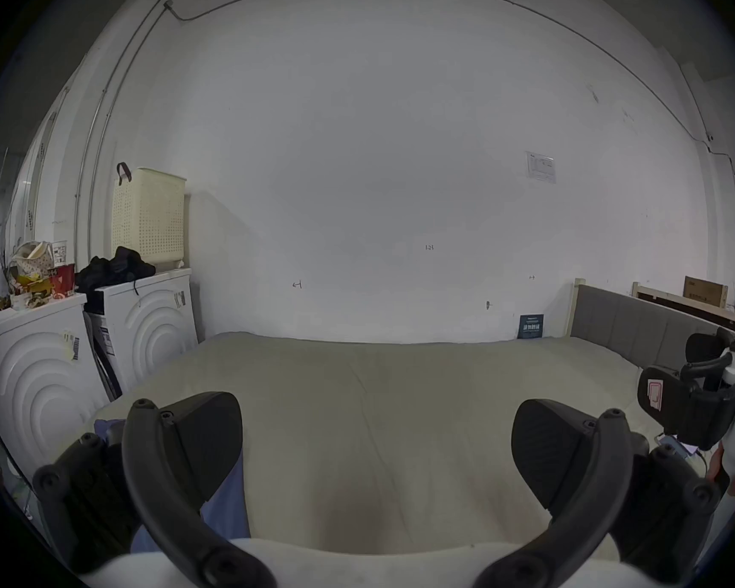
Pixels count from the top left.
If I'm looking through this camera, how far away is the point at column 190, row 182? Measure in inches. approximately 42.9in
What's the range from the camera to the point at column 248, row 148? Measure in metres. approximately 1.052m
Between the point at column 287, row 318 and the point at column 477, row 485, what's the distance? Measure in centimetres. approximately 109.5cm
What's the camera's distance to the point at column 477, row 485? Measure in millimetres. approximately 358mm
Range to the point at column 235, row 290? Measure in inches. approximately 47.2in
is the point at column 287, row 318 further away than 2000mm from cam no
